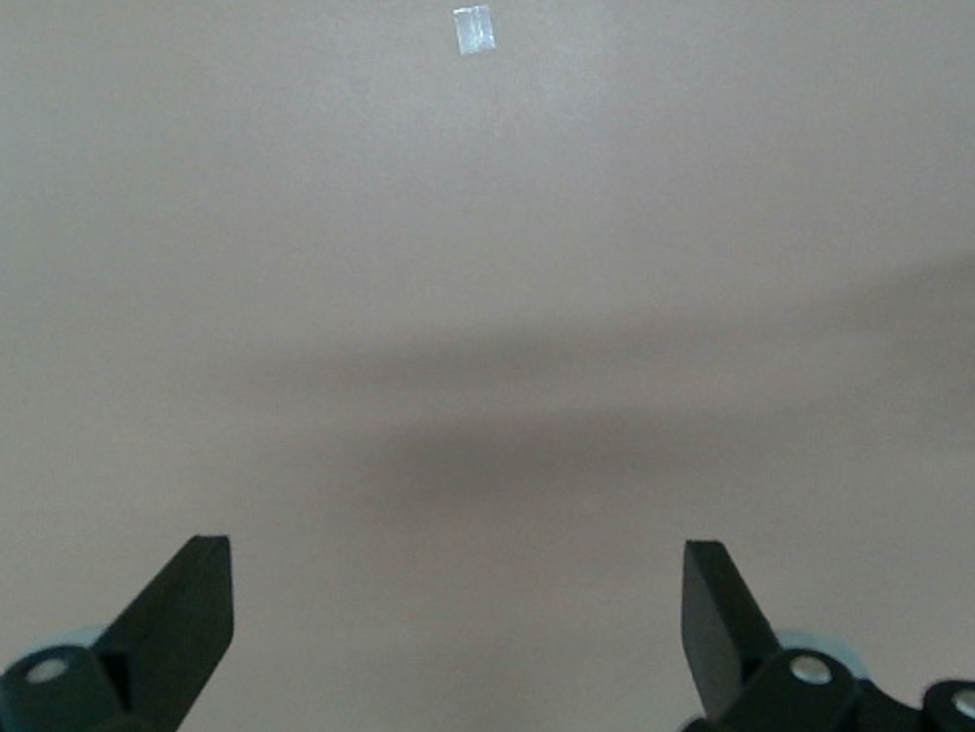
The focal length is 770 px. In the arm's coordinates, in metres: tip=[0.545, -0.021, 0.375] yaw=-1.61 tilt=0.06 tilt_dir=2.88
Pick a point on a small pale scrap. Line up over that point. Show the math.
Small pale scrap: pixel (473, 20)
Going straight down, the gripper lands at: (501, 276)
Gap right in the image ~ -0.015 m
Gap up in the image ~ 0.175 m
Image right, in the arm's axes = (cos(yaw), sin(yaw)) = (cos(-1.61), sin(-1.61)) = (-0.039, -0.999)
Image up, in the arm's axes = (-sin(yaw), cos(yaw)) = (0.999, -0.039)
Move = gap right * image right + gap up * image up = -0.015 * (-0.039, -0.999) + 0.175 * (0.999, -0.039) = (0.175, 0.008) m
Goal = tip + move = (0.545, -0.021) + (0.175, 0.008) = (0.720, -0.013) m
Distance to move = sqrt(0.175**2 + 0.008**2) = 0.175 m
Lined up before moving (within 0.02 m)? 0.175 >= 0.02, so no
